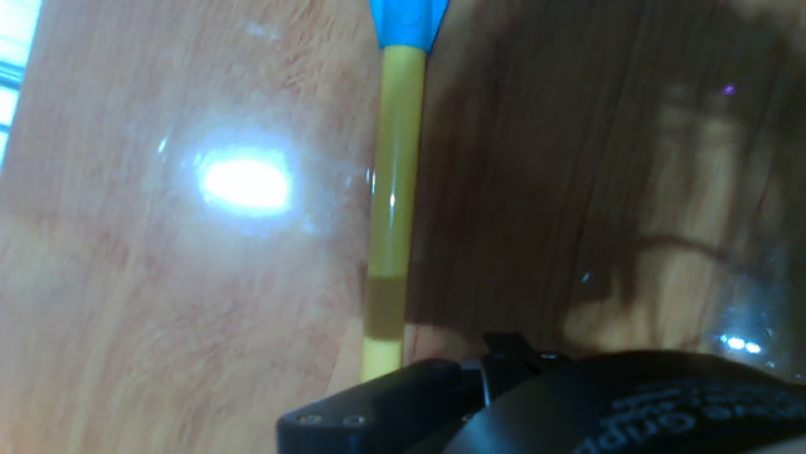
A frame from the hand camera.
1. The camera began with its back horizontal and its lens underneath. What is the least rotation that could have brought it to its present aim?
11°.
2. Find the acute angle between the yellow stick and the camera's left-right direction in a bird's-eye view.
86°.
